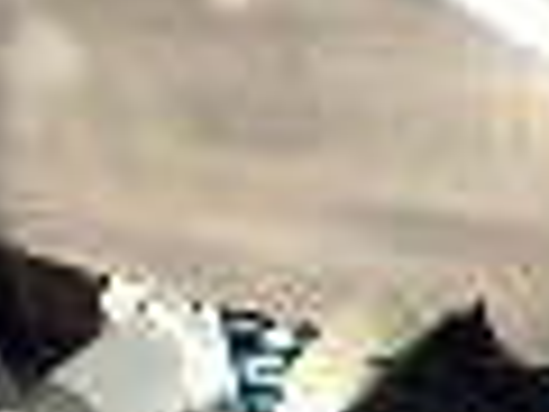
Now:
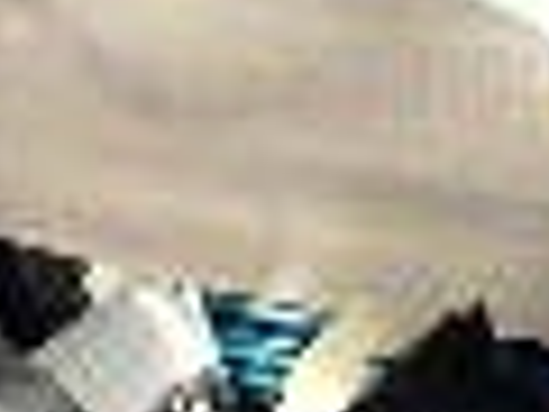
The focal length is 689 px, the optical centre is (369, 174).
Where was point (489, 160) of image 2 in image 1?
[524, 197]
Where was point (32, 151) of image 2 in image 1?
[75, 170]
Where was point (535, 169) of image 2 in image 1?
out of view
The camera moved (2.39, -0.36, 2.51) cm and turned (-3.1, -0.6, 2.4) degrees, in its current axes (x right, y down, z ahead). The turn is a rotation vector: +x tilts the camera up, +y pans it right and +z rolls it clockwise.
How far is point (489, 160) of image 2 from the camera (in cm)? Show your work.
Same point in image 1: (524, 197)
Lens distortion: small
With the camera's turn undone = (524, 197) rotated by (3.1, 0.6, -2.4) degrees = (532, 153)
Shift in x = 532 - 489 = 43 px
Pixels from centre = 532 - 369 = 163 px
Depth = (focal length * move right - pixels from centre * move ahead) / shift = (689 * 2.39 - 163 * 2.51) / 43 = (1646.71 - 409.13) / 43 = 1237.58 / 43 = 28.8 cm
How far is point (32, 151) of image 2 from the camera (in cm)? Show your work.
Same point in image 1: (75, 170)
Lens distortion: too large to triangulate
Estimated depth: about 41.4 cm
